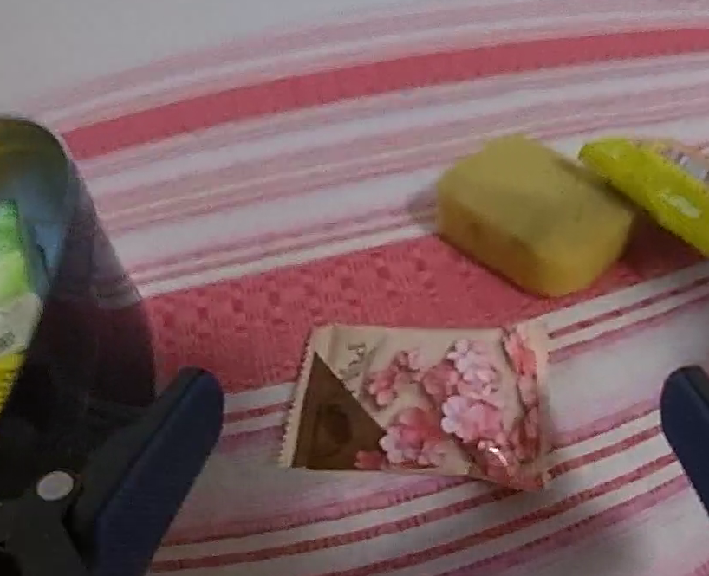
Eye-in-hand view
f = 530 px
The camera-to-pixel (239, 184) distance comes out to 9.9 inches.
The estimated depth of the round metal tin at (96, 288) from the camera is 5.7 inches.
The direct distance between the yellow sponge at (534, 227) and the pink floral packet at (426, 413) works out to 3.1 inches.
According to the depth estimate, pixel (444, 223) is 8.0 inches from the camera.
